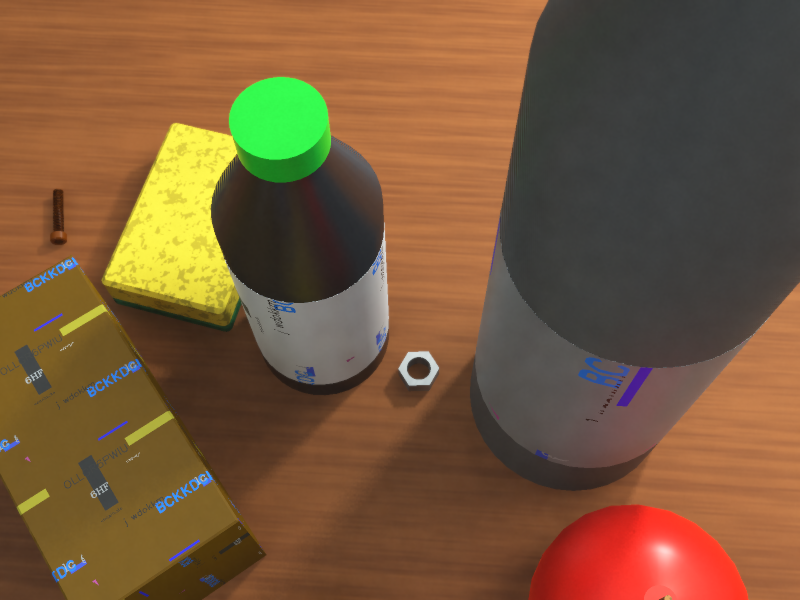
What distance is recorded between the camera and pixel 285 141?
0.934 ft

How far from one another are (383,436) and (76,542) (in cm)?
14.2

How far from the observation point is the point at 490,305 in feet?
1.077

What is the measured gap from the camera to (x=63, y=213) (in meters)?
0.469

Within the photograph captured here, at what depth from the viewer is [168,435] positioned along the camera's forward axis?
0.350 metres

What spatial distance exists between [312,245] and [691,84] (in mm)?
157

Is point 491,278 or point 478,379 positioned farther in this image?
point 478,379

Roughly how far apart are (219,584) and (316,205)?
0.585ft

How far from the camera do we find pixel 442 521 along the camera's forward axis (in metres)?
0.410

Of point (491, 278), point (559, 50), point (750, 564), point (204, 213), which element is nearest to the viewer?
point (559, 50)

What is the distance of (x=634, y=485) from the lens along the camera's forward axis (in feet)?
1.362

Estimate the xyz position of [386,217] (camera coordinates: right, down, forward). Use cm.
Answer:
(-0.7, -4.1, 47.1)

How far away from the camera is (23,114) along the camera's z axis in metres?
0.498

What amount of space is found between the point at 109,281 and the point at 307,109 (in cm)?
18.3

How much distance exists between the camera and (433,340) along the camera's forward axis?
1.456 ft

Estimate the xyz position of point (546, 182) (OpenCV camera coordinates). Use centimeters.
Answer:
(3.5, -2.8, 22.7)

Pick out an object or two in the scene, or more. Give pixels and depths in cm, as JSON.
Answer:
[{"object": "nut", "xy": [418, 359], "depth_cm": 43.4}, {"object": "sponge", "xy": [177, 236], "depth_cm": 44.0}]

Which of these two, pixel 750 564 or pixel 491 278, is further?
pixel 750 564
